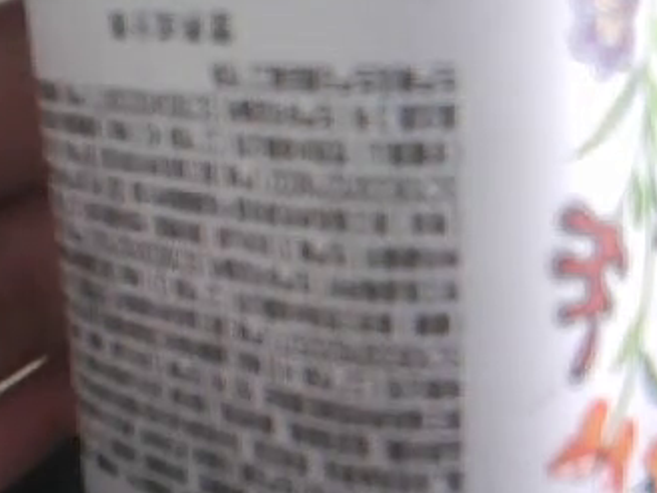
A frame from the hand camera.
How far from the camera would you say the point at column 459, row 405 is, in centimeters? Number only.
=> 6.9
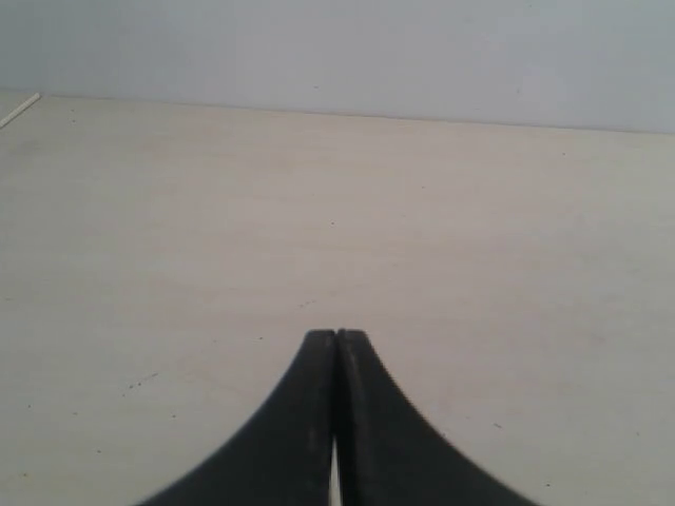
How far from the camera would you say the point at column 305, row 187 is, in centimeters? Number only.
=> 51.4
